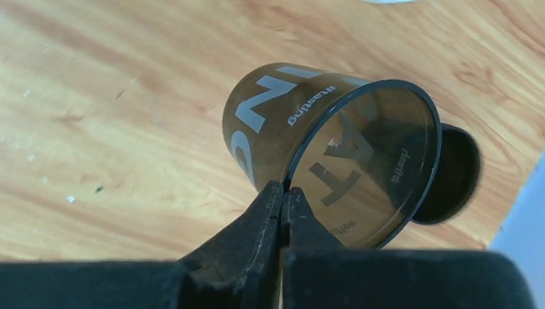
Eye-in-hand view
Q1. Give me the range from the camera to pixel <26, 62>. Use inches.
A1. 12.8 inches, roughly.

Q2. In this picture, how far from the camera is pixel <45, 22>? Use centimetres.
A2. 32.0 centimetres or so.

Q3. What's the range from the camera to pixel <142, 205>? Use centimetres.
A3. The depth is 38.0 centimetres.

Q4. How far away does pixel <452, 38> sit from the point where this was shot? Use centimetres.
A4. Around 41.0 centimetres.

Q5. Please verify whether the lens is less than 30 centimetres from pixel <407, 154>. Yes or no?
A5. yes

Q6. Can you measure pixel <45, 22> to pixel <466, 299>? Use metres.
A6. I'd say 0.368 metres.

